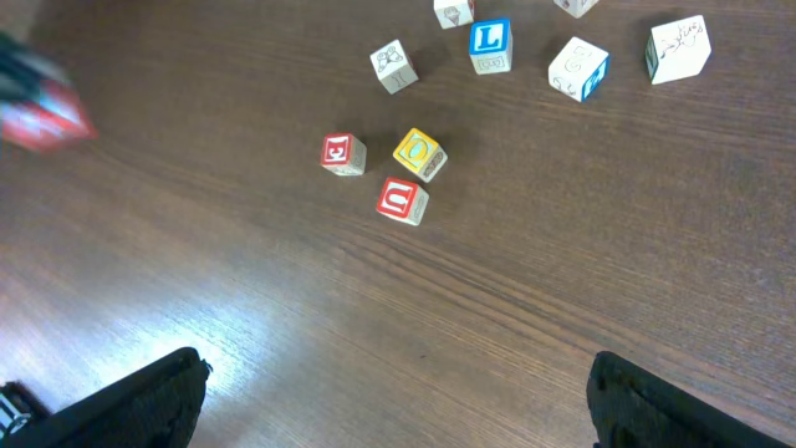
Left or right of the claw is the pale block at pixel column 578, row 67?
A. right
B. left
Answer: A
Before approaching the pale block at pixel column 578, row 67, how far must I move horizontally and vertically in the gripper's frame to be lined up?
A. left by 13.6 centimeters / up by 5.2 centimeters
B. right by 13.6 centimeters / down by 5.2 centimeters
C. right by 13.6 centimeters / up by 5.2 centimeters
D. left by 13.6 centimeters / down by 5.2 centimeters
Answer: C
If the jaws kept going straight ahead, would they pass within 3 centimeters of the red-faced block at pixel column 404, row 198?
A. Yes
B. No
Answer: B
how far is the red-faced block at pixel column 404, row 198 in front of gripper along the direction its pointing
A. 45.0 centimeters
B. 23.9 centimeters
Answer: B
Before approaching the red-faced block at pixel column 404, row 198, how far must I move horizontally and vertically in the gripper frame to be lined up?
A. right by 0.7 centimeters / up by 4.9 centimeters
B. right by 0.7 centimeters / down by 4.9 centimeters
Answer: B
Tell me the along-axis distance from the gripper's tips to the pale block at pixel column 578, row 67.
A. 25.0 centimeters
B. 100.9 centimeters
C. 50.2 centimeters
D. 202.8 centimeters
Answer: A
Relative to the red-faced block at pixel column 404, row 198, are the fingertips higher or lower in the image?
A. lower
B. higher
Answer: A
